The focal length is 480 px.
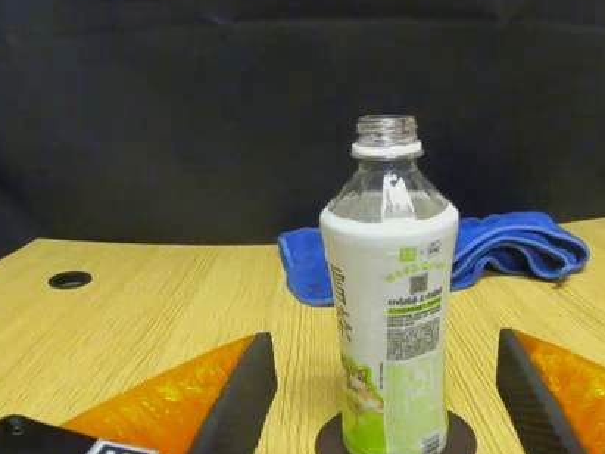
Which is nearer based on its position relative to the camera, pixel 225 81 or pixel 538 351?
pixel 538 351

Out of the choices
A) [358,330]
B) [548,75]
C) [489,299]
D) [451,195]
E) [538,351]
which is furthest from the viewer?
[451,195]

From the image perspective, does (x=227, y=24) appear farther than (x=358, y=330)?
Yes

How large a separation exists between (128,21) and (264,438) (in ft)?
1.526

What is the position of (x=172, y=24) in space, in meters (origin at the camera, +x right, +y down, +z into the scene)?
(-0.147, -0.235, 0.446)

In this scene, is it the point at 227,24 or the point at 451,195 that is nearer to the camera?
the point at 227,24

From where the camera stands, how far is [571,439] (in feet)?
0.280

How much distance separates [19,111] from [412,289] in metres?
0.560

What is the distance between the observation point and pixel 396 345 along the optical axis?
17.3 centimetres

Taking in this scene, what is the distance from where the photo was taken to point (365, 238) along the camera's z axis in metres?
0.156

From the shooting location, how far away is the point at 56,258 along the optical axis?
519 mm

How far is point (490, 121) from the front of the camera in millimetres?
468

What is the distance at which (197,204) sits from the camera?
545 mm

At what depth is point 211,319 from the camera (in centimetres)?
38.6

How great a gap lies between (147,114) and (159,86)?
0.128 feet

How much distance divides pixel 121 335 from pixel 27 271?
0.679 ft

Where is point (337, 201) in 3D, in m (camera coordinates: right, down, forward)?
(0.013, -0.011, 0.172)

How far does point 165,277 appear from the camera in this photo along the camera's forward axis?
468 millimetres

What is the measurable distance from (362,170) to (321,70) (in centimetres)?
32.5

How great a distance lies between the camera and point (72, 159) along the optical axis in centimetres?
53.4

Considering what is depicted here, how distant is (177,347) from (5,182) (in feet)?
1.355

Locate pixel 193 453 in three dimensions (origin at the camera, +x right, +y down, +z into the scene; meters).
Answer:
(-0.027, 0.060, 0.095)

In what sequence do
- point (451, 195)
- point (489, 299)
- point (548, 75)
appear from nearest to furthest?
point (489, 299) → point (548, 75) → point (451, 195)
